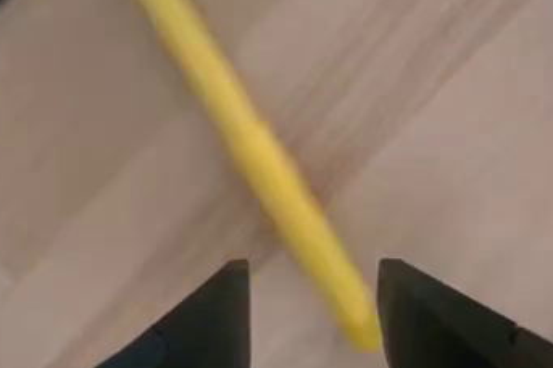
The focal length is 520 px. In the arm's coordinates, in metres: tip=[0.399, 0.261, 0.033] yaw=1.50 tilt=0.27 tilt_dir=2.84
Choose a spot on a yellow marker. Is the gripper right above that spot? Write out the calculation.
Yellow marker: pixel (265, 163)
Going straight down, the gripper lands at: (288, 259)
Offset right in the picture ≈ -0.008 m
Offset up in the picture ≈ 0.027 m
Picture right, in the arm's axes = (cos(yaw), sin(yaw)) = (cos(1.50), sin(1.50)) = (0.071, 0.997)
Picture up, in the arm's axes = (-sin(yaw), cos(yaw)) = (-0.997, 0.071)
Move = offset right × picture right + offset up × picture up = -0.008 × (0.071, 0.997) + 0.027 × (-0.997, 0.071) = (-0.027, -0.006) m
New position = tip + move = (0.399, 0.261) + (-0.027, -0.006) = (0.372, 0.255) m
Length of the move = √((-0.027)² + (-0.006)²) = 0.028 m
Lined up (within 0.02 m)? 0.028 ≥ 0.02, so no
